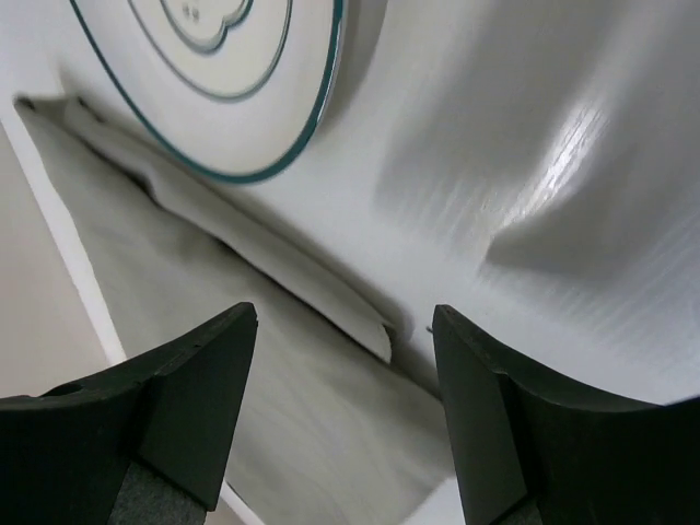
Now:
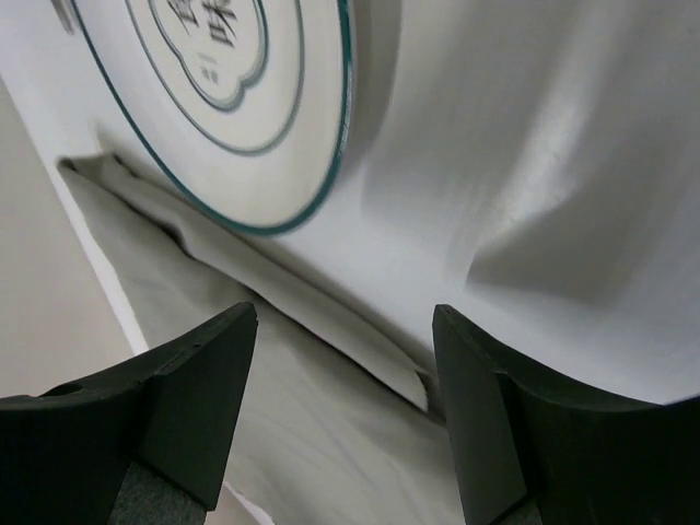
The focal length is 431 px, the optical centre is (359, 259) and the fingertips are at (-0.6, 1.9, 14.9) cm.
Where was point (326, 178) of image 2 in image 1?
[305, 129]
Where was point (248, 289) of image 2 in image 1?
[220, 241]
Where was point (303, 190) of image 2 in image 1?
[281, 140]
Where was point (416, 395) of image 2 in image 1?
[381, 347]
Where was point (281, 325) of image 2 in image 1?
[251, 277]
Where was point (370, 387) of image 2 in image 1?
[335, 339]
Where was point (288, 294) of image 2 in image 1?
[260, 248]
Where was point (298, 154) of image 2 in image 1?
[277, 102]
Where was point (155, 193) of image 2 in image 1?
[124, 140]
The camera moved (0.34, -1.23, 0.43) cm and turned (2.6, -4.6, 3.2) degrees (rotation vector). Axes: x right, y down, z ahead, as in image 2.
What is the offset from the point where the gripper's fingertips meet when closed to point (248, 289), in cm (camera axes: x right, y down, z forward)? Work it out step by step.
Match in image 1: (220, 241)
Lens distortion: small
Corrected for the turn = (220, 241) rotated by (-2.6, 4.6, -3.2) degrees = (257, 267)
Parallax in y = 267 − 289 = -22 px
Pixels from centre = 267 − 259 = 8 px
Depth = (focal length × move down − pixels from centre × move ahead) ÷ parallax = (431 × (-1.23) − 8 × 0.43) ÷ (-22) = (-530.13 − 3.44) ÷ (-22) = -533.57 ÷ (-22) = 24.3 cm
Right of the camera = (x − centre x) × depth ÷ focal length = (248 − 359) × 24.3 ÷ 431 = -6.3 cm
Down from the camera = (y − centre y) × depth ÷ focal length = (289 − 259) × 24.3 ÷ 431 = 1.7 cm
Offset = (right, down, depth) − fingertips = (-6.3, 1.7, 24.3) − (-0.6, 1.9, 14.9) = (-5.7, -0.2, 9.4) cm
Between the fingers? no
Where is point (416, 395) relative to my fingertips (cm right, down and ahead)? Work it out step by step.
Match in image 1: (381, 347)
Lens distortion: small
Corrected for the turn = (381, 347) rotated by (-2.6, 4.6, -3.2) degrees = (422, 366)
Parallax in y = 366 − 395 = -29 px
Pixels from centre = 366 − 259 = 107 px
Depth = (focal length × move down − pixels from centre × move ahead) ÷ parallax = (431 × (-1.23) − 107 × 0.43) ÷ (-29) = (-530.13 − 46.01) ÷ (-29) = -576.14 ÷ (-29) = 19.9 cm
Right of the camera = (x − centre x) × depth ÷ focal length = (416 − 359) × 19.9 ÷ 431 = 2.6 cm
Down from the camera = (y − centre y) × depth ÷ focal length = (395 − 259) × 19.9 ÷ 431 = 6.3 cm
Offset = (right, down, depth) − fingertips = (2.6, 6.3, 19.9) − (-0.6, 1.9, 14.9) = (3.2, 4.4, 5.0) cm
Between the fingers? no
